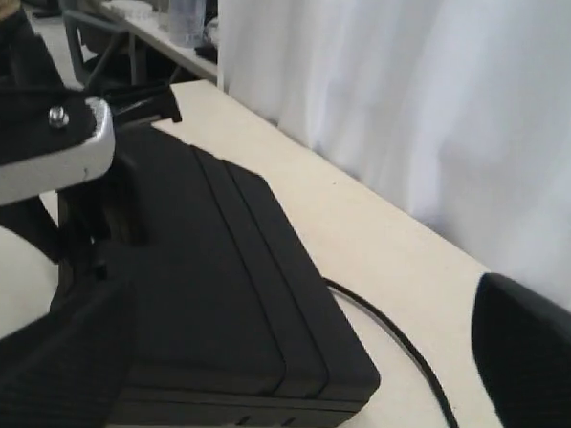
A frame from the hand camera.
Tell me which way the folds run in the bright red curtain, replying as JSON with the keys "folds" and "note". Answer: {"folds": "roughly vertical", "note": "The curtain is white, not bright red."}
What distance separates point [98, 53] from the camera? Roughly is fine. Use a full sentence. Answer: In this image, the depth of point [98, 53] is roughly 1.40 m.
Can you see whether point [412, 187] or the case at [216, 276] is farther from the camera? Use a full sentence. Answer: Comparing how far point [412, 187] and the case at [216, 276] are from the camera, the farther is point [412, 187].
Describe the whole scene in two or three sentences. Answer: A black, boxy object with grooves across it rests on a pale surface, with dark and silvery mechanical parts in front of it on the left. A white curtain hangs along the right side, and a black cable runs across the surface. Blurry dark shapes intrude at the lower left and right edges, and some clutter is visible in the background at the top left.
What's the camera's distance to point [11, 397]? Roughly is fine. Use a full sentence. Answer: In camera coordinates, point [11, 397] has a depth of 0.07 m.
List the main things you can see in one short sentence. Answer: I can see a black boxy object, a black cable, part of a robot arm or gripper, a pale surface and a white curtain.
